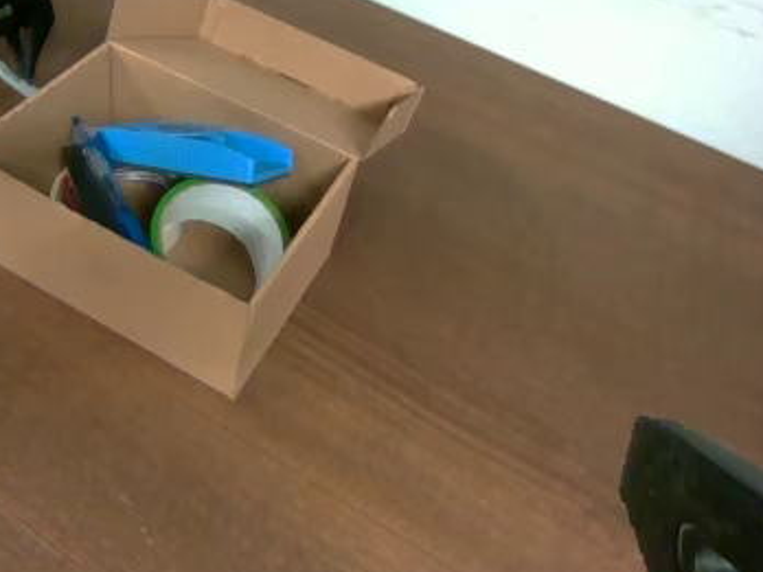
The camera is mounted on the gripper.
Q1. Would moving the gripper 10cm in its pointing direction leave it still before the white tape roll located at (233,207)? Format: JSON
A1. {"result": true}

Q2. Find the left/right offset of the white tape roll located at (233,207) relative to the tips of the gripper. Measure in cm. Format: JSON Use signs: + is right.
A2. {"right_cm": -4.0}

